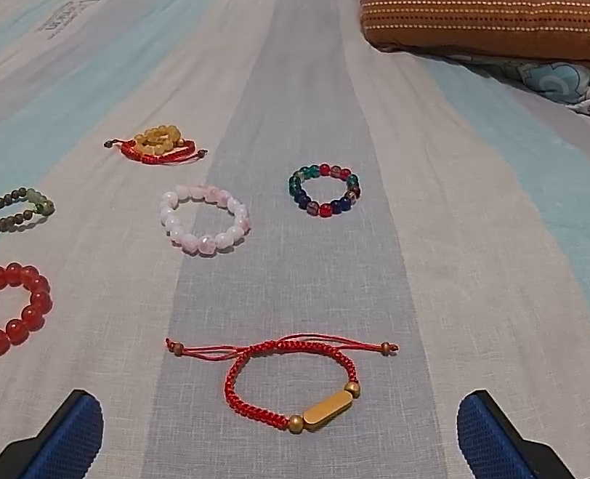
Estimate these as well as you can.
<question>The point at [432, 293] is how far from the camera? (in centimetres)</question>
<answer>27.9 centimetres.</answer>
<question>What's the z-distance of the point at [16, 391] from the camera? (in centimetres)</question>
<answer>19.9 centimetres.</answer>
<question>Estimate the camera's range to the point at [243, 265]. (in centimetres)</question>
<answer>28.7 centimetres.</answer>
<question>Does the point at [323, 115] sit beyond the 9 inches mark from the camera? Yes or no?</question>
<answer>Yes.</answer>
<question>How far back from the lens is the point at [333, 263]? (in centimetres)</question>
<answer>29.5 centimetres.</answer>
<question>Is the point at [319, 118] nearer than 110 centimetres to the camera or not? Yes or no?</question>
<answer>Yes.</answer>
